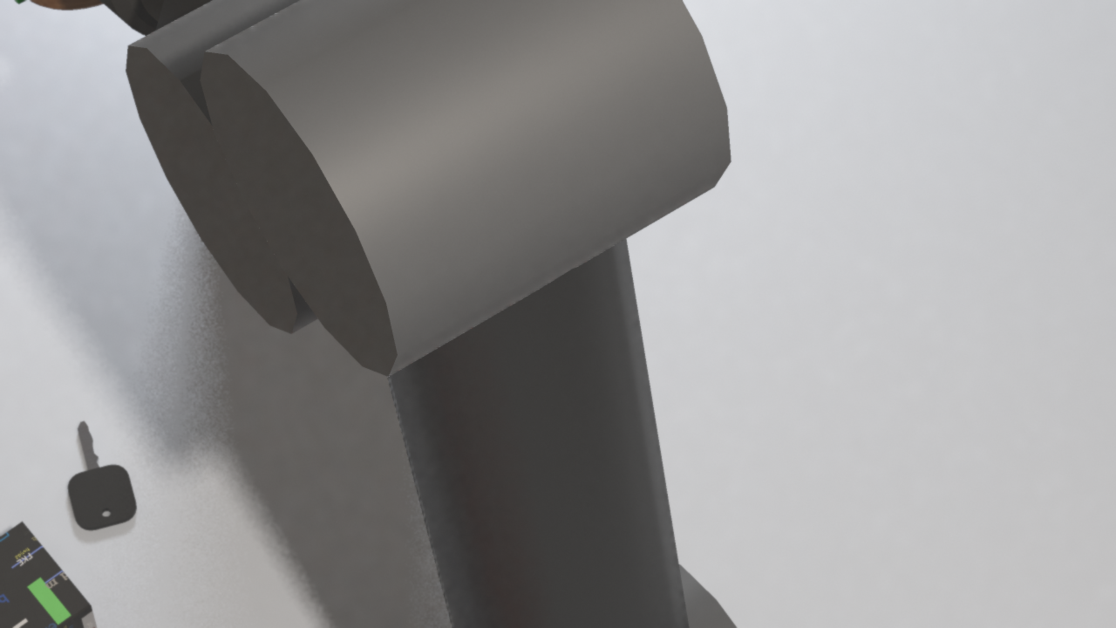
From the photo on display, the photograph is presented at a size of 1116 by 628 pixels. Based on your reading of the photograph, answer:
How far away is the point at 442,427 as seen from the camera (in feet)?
3.321

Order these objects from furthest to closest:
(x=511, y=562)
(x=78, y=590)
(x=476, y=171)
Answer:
1. (x=78, y=590)
2. (x=511, y=562)
3. (x=476, y=171)

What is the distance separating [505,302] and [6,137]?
61.5 centimetres

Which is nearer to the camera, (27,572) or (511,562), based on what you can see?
(511,562)

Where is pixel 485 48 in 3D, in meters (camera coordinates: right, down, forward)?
(-0.020, -0.074, 0.908)

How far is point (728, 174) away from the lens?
150.9cm

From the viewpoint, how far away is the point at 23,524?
1.381 meters

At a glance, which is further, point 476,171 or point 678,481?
point 678,481

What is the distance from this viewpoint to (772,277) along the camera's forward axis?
4.869 feet

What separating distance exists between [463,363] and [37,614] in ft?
1.447

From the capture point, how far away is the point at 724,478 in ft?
4.714

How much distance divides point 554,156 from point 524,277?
4.0 centimetres

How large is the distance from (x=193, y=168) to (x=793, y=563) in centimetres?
44.6

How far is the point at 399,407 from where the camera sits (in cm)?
102.8

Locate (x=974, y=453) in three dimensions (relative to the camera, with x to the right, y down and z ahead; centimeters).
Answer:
(18.6, 6.2, 144.6)

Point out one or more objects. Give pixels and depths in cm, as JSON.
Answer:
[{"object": "key", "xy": [100, 490], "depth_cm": 142.2}]

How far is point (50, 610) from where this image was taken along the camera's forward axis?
1363mm

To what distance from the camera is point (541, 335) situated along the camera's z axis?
97.4cm
